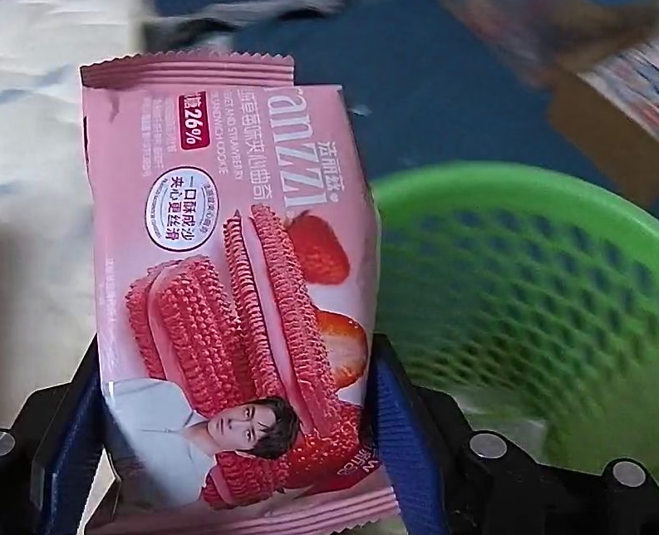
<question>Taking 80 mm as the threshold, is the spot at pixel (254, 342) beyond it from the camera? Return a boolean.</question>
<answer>True</answer>
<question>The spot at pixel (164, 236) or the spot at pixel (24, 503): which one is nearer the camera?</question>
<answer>From the camera's viewpoint, the closer of the spot at pixel (164, 236) and the spot at pixel (24, 503) is the spot at pixel (24, 503).</answer>
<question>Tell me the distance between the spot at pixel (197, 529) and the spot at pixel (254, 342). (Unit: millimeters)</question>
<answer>distance from the spot at pixel (197, 529) to the spot at pixel (254, 342) is roughly 40 mm</answer>
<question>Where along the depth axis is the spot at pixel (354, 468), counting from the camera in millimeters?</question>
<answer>From the viewpoint of this photo, the spot at pixel (354, 468) is 102 mm away.</answer>
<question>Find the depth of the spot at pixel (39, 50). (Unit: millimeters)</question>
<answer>The camera is separated from the spot at pixel (39, 50) by 346 mm.</answer>
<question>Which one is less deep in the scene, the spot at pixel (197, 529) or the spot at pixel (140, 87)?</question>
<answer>Between the spot at pixel (197, 529) and the spot at pixel (140, 87), the lens is nearest to the spot at pixel (197, 529).</answer>
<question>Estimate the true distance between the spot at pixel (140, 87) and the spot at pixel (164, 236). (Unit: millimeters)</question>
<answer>Measured point to point, the spot at pixel (140, 87) and the spot at pixel (164, 236) are 46 mm apart.</answer>
